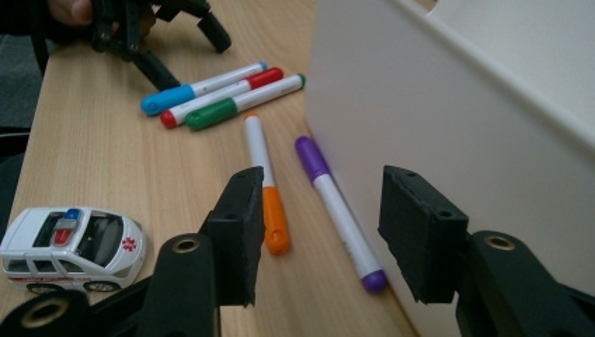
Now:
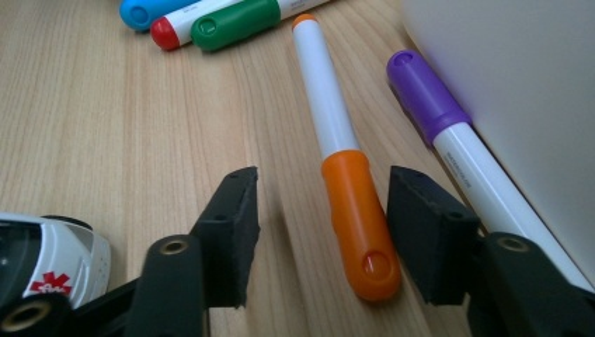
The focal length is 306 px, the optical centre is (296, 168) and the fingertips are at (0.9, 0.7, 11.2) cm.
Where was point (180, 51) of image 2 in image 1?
[176, 128]
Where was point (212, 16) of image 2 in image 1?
[198, 111]
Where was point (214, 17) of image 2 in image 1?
[199, 112]
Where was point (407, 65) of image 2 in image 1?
[304, 143]
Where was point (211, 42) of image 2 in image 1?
[196, 125]
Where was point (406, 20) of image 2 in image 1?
[307, 116]
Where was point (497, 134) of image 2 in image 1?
[343, 179]
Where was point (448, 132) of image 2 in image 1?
[320, 178]
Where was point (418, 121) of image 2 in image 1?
[308, 172]
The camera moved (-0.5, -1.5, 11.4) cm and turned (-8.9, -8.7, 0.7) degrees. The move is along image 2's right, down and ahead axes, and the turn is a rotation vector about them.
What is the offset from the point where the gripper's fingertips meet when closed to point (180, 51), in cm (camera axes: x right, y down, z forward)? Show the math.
Match in image 1: (176, 128)
Lens distortion: small
With the camera's turn undone = (176, 128) rotated by (8.9, 8.7, -0.7) degrees = (223, 82)
Shift in x = 223 - 180 = 43 px
Pixels from centre = 223 - 296 = -73 px
Depth = (focal length · move right - pixels from centre · move ahead) / shift = (306 · (-0.5) - (-73) · 11.4) / 43 = (-153 - (-832.2)) / 43 = 679.2 / 43 = 15.8 cm
Right of the camera = (x - centre x) · depth / focal length = (180 - 296) · 15.8 / 306 = -6.0 cm
Down from the camera = (y - centre y) · depth / focal length = (51 - 168) · 15.8 / 306 = -6.0 cm
From the fingertips = (right, down, depth) - fingertips = (-6.0, -6.0, 15.8) - (0.9, 0.7, 11.2) = (-6.9, -6.7, 4.6) cm
Between the fingers? no
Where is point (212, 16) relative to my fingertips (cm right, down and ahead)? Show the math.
Match in image 1: (198, 111)
Lens distortion: small
With the camera's turn undone = (198, 111) rotated by (8.9, 8.7, -0.7) degrees = (243, 64)
Shift in y = 64 - 16 = 48 px
Pixels from centre = 64 - 168 = -104 px
Depth = (focal length · move down - pixels from centre · move ahead) / shift = (306 · (-1.5) - (-104) · 11.4) / 48 = (-459 - (-1185.6)) / 48 = 726.6 / 48 = 15.1 cm
Right of the camera = (x - centre x) · depth / focal length = (212 - 296) · 15.1 / 306 = -4.1 cm
Down from the camera = (y - centre y) · depth / focal length = (16 - 168) · 15.1 / 306 = -7.5 cm
From the fingertips = (right, down, depth) - fingertips = (-4.1, -7.5, 15.1) - (0.9, 0.7, 11.2) = (-5.0, -8.2, 3.9) cm
Between the fingers? no
